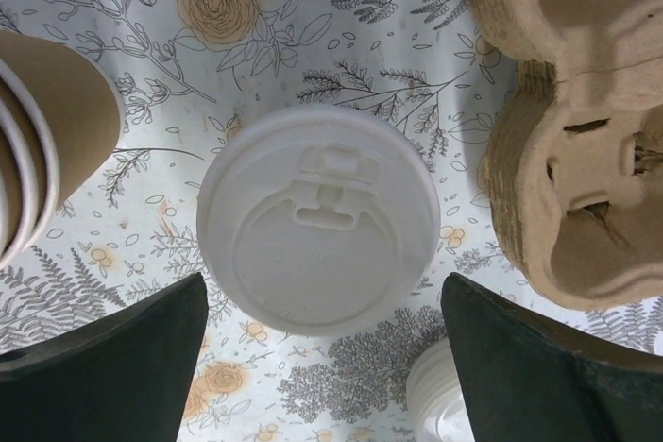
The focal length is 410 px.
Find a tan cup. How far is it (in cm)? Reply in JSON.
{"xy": [73, 93], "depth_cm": 16.0}
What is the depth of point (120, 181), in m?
0.232
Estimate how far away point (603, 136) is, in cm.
19.5
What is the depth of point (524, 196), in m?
0.162
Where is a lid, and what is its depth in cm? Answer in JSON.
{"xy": [317, 203], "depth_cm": 13.6}
